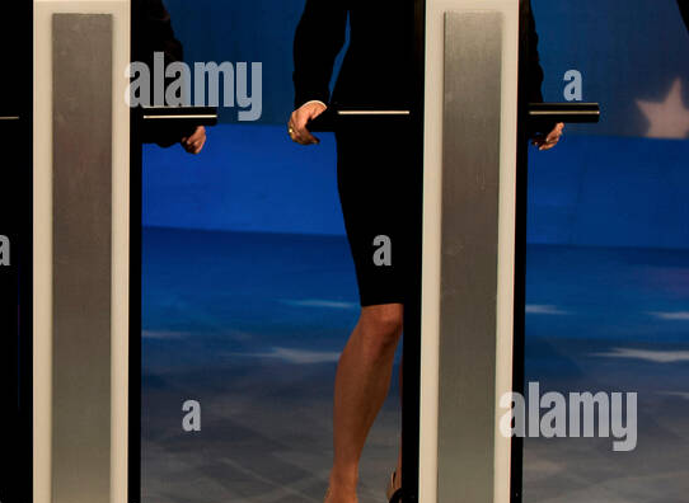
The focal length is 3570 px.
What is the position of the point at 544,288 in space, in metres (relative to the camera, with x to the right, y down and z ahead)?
(0.73, 0.14, 13.16)

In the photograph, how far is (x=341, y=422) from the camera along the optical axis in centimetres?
743

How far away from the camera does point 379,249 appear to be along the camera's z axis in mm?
7192

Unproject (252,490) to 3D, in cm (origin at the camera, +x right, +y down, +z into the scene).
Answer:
(-21, 55, 823)

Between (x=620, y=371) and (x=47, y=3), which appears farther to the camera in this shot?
(x=620, y=371)

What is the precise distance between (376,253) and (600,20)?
7597 millimetres

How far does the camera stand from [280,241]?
15.0 m

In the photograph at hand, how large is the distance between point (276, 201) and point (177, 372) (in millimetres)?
4779

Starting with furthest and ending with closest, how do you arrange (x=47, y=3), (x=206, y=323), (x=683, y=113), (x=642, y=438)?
(x=683, y=113)
(x=206, y=323)
(x=642, y=438)
(x=47, y=3)

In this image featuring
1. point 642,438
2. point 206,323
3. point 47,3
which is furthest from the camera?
point 206,323

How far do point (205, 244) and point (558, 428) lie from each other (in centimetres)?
571

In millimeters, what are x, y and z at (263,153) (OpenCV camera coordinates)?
(-346, -423, 15314)

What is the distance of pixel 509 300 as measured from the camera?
6.60 metres

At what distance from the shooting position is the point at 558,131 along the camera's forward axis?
7.04 meters

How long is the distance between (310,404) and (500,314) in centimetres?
329

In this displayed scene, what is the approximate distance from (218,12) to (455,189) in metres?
8.44

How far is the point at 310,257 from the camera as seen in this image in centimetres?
1434

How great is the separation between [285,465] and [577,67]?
622cm

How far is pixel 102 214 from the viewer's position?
6.40 meters

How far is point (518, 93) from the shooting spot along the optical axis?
6.55 m

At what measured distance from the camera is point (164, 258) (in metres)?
14.3

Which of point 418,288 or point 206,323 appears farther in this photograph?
point 206,323

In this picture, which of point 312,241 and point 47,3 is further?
point 312,241
